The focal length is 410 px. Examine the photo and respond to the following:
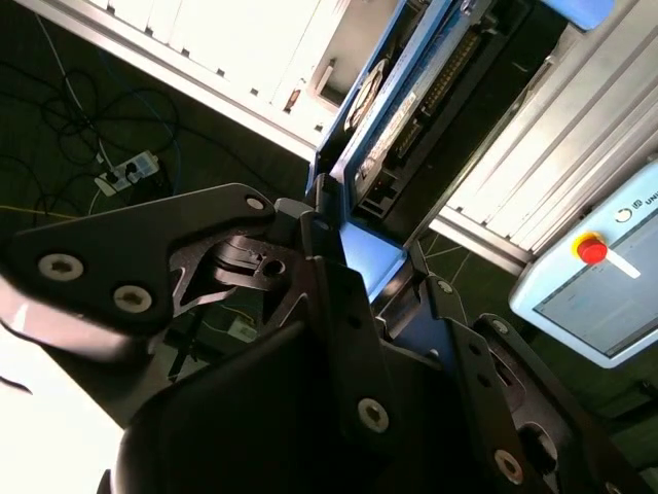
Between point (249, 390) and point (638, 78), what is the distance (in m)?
0.524

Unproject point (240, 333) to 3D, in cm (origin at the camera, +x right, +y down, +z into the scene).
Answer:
(-37.7, 38.2, 174.5)

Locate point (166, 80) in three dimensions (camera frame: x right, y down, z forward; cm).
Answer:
(-17.4, -17.6, 43.3)

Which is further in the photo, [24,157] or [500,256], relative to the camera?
[24,157]

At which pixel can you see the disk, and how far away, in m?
(406, 108), 0.127 m

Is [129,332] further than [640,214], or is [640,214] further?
[640,214]

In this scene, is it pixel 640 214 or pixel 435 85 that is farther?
pixel 640 214

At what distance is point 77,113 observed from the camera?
1.291 metres

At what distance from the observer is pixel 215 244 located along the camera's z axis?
0.342 ft

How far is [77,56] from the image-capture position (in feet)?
3.957

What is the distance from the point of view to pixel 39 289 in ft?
0.204

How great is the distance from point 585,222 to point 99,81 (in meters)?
1.354

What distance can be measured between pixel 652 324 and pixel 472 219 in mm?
296

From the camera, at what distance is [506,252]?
0.534 m

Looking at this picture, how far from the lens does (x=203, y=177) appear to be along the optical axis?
1.392m

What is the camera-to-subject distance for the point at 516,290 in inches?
20.96

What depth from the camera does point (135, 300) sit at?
6.9cm
